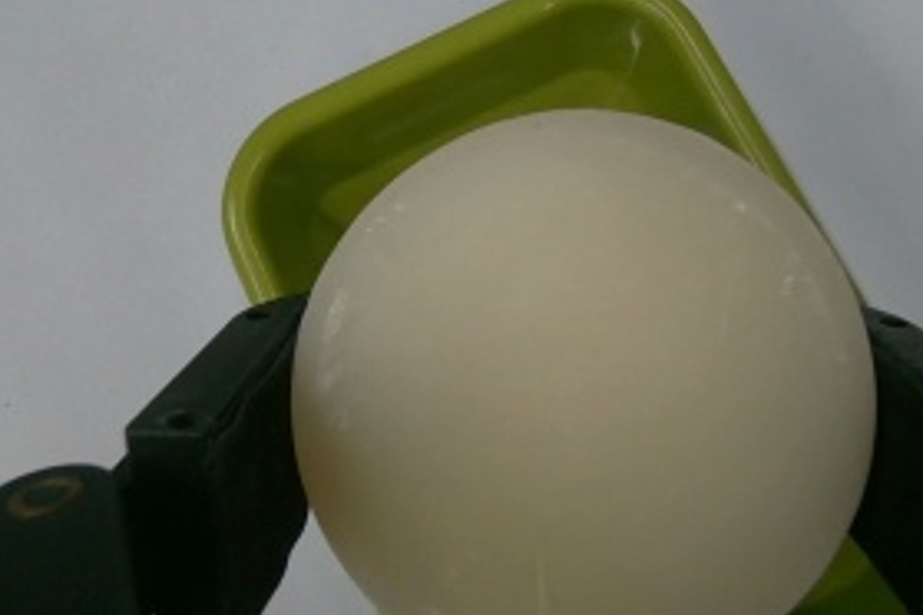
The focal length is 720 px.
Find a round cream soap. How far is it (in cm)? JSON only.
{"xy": [583, 368], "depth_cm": 7.1}
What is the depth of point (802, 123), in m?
0.158
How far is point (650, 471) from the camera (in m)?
0.071
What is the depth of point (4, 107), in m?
0.174
